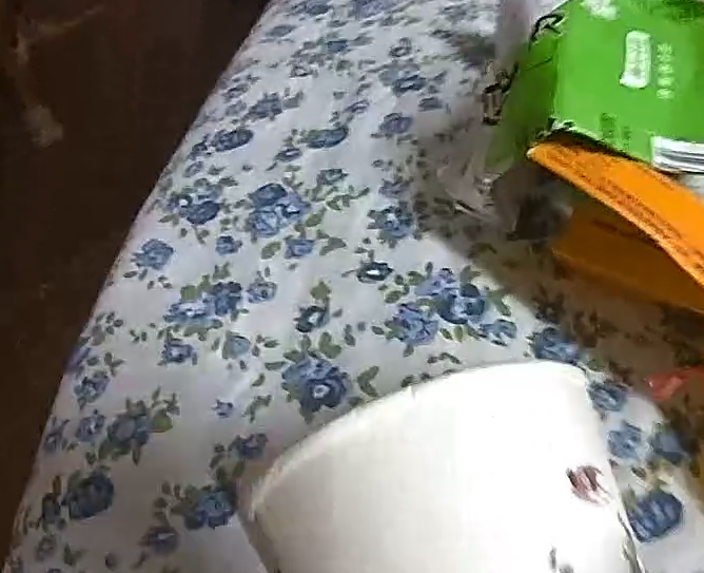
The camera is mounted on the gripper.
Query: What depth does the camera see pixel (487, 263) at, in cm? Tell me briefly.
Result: The distance between the lens and pixel (487, 263) is 21.5 cm.
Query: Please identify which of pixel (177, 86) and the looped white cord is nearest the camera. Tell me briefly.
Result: I can't answer that: there isn't a looped white cord in the photo.
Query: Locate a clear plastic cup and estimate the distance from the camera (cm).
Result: I can't spot any clear plastic cup.
